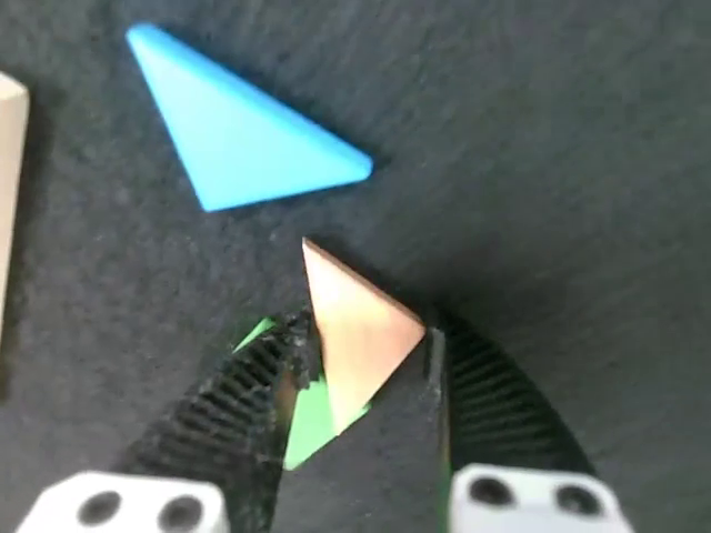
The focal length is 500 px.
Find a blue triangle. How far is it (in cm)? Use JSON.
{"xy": [239, 133], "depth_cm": 9.7}
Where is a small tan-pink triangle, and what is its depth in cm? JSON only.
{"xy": [356, 322], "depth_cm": 12.1}
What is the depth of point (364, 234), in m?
0.111
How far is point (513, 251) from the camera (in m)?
0.109
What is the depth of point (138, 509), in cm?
7.4
